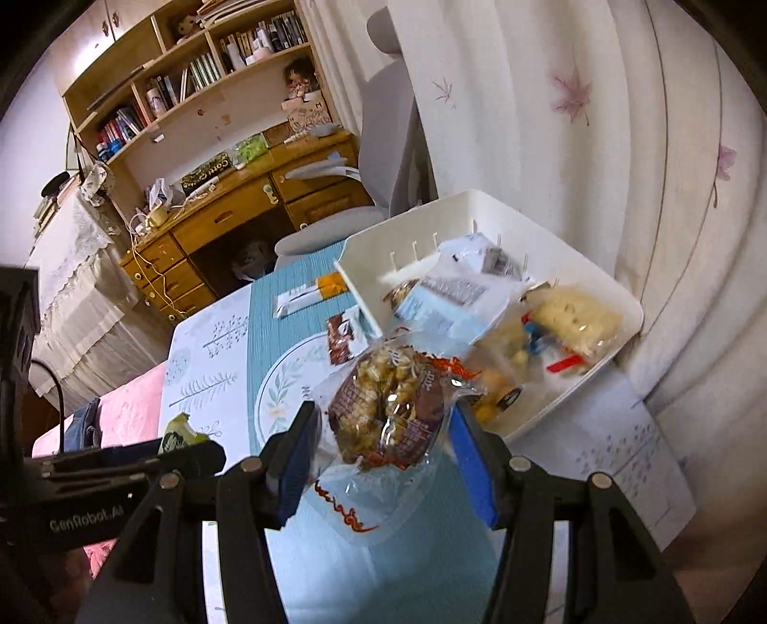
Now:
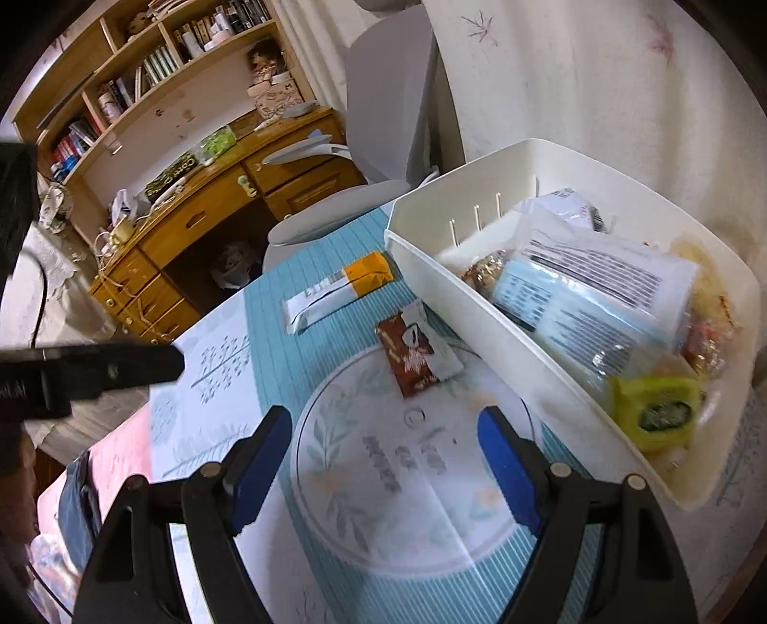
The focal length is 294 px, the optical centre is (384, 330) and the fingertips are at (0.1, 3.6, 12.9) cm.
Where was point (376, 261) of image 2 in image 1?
[338, 276]
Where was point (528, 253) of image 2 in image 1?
[419, 280]
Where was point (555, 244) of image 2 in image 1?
[438, 276]
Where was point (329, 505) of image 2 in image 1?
[272, 425]
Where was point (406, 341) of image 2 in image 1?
[340, 330]
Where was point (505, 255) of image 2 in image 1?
[413, 283]
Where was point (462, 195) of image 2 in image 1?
[404, 234]
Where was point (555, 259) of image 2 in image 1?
[432, 284]
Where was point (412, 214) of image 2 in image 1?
[360, 248]
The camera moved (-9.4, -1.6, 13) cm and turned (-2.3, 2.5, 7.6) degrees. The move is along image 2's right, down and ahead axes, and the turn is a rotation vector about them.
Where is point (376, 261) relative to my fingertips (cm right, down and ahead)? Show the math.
Match in image 1: (338, 276)
Lens distortion: small
Without the rotation = (338, 276) rotated by (2.3, -2.5, -7.6) degrees = (317, 271)
Shift in x = 317 - 376 = -59 px
Pixels from centre = 317 - 384 = -67 px
Depth = (focal length * move right - pixels from centre * move ahead) / shift = (294 * (-9.4) - (-67) * 13) / (-59) = (-2763.6 - (-871)) / (-59) = -1892.6 / (-59) = 32.1 cm
Right of the camera: about -0.9 cm
Down from the camera: about -7.7 cm
From the fingertips = (right, down, depth) - fingertips = (-0.9, -7.7, 32.1) - (0.1, 3.6, 12.9) = (-1.0, -11.3, 19.2) cm
If I closed now, would that point be between the fingertips? no
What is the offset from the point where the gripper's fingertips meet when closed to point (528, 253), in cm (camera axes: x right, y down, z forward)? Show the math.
Match in image 1: (419, 280)
Lens distortion: too large to triangulate
Depth: about 19.4 cm
Right of the camera: about 10.7 cm
Down from the camera: about -5.7 cm
From the fingertips = (right, down, depth) - fingertips = (10.7, -5.7, 19.4) - (0.1, 3.6, 12.9) = (10.6, -9.3, 6.5) cm
If I closed now, would that point be between the fingertips? no
